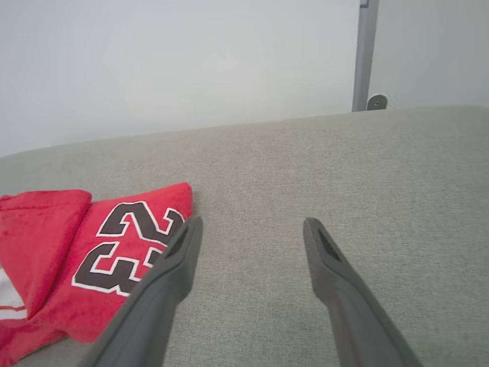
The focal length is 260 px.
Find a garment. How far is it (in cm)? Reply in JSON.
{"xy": [77, 246], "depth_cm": 23.1}
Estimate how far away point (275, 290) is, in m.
0.22
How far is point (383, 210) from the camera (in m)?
0.25
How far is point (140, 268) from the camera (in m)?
0.21
